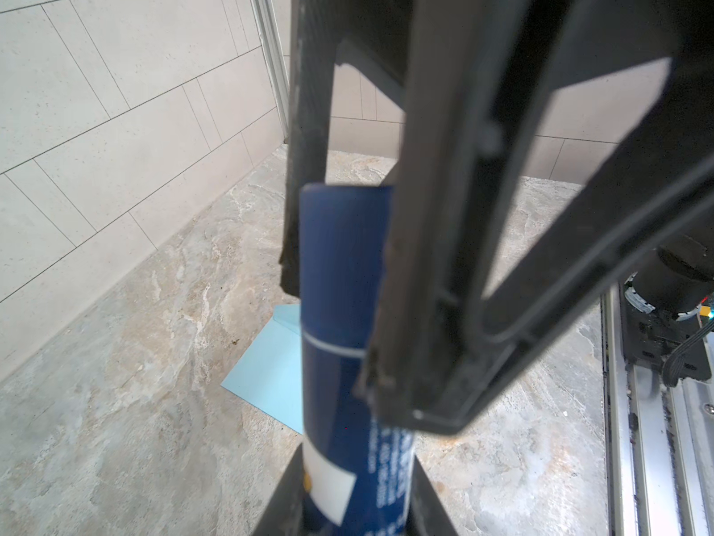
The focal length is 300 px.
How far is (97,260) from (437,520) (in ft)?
2.13

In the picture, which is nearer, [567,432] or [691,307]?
[567,432]

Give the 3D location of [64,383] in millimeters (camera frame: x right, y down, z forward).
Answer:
(-402, 147, 391)

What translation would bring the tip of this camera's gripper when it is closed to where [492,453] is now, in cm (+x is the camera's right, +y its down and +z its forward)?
(14.0, 11.9, 20.5)

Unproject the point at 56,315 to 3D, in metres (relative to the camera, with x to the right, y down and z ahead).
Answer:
(-0.488, 0.072, 0.467)

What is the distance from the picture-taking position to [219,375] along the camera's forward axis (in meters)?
0.38

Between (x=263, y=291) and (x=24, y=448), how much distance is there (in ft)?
1.09

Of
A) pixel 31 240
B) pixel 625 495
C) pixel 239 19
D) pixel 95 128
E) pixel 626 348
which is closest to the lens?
pixel 625 495

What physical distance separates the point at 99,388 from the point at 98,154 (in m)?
0.34

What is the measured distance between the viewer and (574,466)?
28.3cm

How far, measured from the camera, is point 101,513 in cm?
28.6

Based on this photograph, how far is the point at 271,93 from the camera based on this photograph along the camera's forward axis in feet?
2.54

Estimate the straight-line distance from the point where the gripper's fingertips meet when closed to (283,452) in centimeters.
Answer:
26.7

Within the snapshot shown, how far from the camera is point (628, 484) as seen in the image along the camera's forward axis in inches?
10.66

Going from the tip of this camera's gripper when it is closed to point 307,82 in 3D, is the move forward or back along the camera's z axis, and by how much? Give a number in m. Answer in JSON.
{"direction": "back", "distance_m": 0.017}

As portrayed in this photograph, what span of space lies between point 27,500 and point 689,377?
0.72 metres

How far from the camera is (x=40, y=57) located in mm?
402

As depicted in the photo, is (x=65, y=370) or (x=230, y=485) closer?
(x=230, y=485)

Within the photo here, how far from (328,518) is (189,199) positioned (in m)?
0.70

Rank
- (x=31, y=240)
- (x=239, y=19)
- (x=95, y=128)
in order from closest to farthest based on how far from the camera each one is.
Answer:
1. (x=31, y=240)
2. (x=95, y=128)
3. (x=239, y=19)

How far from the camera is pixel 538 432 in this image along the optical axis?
30.6 centimetres

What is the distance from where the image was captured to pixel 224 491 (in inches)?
11.45

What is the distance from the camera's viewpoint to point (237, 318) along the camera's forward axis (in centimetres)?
43.8

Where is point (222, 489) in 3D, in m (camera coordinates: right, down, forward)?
(-0.139, 0.213, 0.292)

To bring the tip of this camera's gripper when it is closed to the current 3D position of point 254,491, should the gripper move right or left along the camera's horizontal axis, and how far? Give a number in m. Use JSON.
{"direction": "left", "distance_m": 0.100}

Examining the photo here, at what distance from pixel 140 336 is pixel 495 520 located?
19.41 inches

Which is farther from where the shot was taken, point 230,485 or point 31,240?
point 31,240
